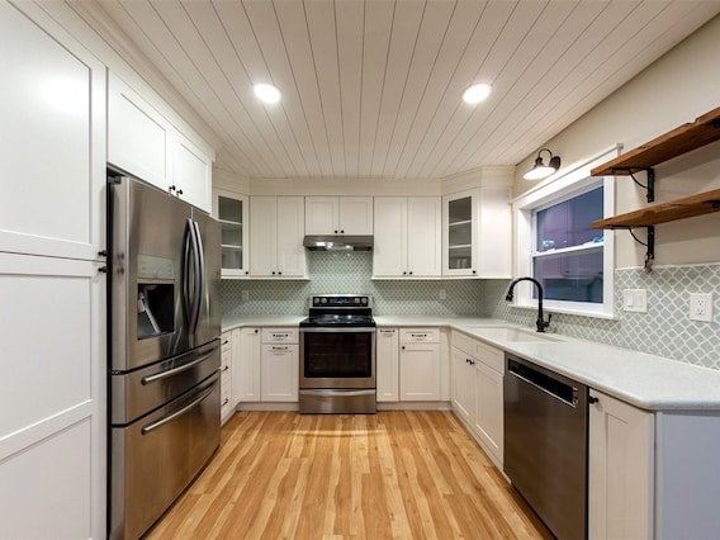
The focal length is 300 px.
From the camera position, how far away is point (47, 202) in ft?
3.52

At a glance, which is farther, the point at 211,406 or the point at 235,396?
the point at 235,396

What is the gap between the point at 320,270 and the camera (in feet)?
12.1

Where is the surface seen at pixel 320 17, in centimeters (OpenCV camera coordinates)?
(-18, -111, 131)

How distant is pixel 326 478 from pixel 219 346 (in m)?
1.20

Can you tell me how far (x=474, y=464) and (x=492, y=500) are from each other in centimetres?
36

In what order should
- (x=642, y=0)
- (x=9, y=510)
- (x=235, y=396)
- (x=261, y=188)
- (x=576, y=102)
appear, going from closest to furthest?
(x=9, y=510) → (x=642, y=0) → (x=576, y=102) → (x=235, y=396) → (x=261, y=188)

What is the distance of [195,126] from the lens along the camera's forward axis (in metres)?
2.10

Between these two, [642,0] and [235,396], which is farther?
[235,396]

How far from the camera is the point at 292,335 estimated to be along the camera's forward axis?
9.93ft

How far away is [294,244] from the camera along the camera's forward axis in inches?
135

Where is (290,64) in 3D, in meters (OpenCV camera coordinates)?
(-0.37, -1.09, 1.58)

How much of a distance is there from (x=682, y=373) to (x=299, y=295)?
126 inches

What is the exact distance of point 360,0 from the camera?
1238 millimetres

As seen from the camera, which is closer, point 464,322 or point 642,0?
point 642,0

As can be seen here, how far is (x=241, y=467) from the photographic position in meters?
2.12

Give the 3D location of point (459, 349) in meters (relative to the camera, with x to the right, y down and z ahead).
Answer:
(0.92, 0.74, 2.81)

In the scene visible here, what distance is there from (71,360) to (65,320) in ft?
0.55

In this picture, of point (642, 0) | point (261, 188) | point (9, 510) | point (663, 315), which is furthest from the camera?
point (261, 188)

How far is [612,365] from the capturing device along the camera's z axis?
1.45 metres

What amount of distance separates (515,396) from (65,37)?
9.00ft

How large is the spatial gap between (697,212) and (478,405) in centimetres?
177

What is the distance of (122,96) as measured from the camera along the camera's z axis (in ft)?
4.71
